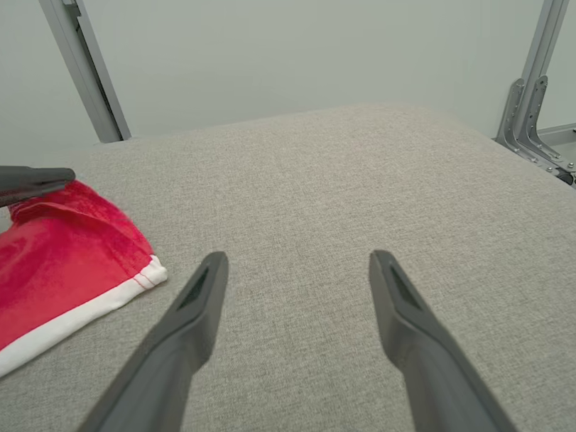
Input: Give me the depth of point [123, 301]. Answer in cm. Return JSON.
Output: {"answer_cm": 20.5}
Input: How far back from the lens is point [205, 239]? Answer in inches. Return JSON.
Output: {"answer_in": 9.8}
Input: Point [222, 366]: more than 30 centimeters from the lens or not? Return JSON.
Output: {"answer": false}
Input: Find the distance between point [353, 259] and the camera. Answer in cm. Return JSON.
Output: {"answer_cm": 22.7}
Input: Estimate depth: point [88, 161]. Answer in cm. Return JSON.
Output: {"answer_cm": 37.7}
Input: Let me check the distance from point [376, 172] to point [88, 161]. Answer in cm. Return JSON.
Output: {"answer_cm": 30.0}
